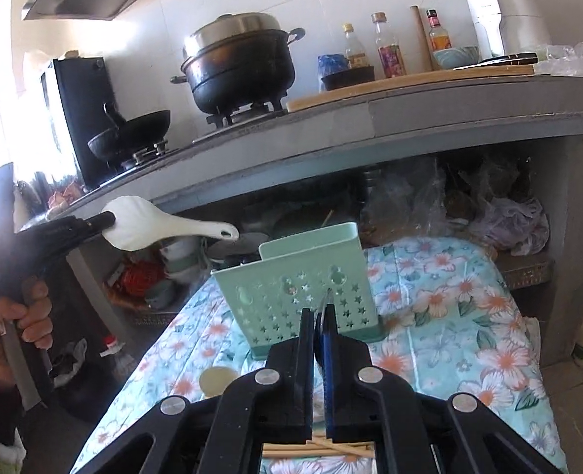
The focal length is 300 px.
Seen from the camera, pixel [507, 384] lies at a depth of 22 cm.
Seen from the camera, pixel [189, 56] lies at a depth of 60 cm.
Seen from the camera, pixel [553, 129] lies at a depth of 35 cm.
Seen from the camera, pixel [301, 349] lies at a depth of 10 cm.
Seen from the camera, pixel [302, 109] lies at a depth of 44 cm.
